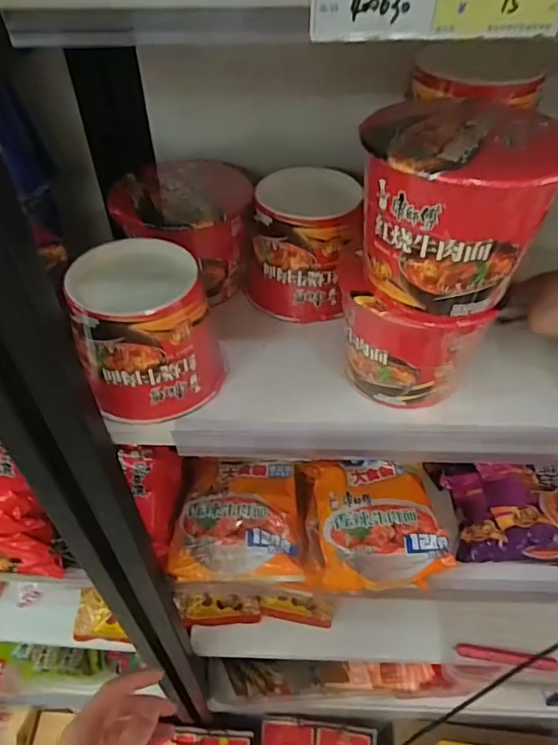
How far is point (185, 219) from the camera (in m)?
0.483
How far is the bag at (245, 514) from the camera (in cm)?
64.7
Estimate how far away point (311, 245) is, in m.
0.470
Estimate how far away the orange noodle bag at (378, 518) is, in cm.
63.7
